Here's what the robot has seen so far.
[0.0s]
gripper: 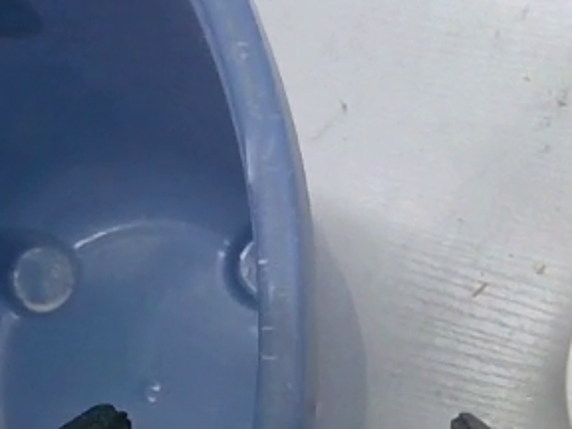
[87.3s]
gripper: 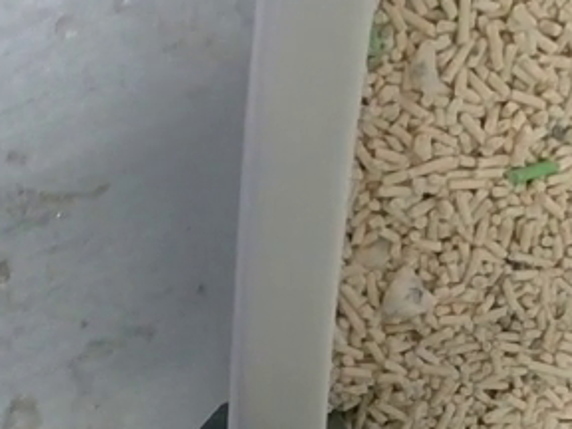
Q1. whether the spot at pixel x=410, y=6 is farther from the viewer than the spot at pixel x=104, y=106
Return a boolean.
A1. False

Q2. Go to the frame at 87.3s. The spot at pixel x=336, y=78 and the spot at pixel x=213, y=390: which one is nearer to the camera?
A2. The spot at pixel x=336, y=78

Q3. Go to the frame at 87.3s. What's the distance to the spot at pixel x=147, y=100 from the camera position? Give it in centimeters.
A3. 16.1 centimetres

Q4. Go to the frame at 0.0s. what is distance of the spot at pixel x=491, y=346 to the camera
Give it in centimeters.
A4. 36.2 centimetres

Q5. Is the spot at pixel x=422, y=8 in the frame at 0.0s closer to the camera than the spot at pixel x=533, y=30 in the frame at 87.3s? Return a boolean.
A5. False

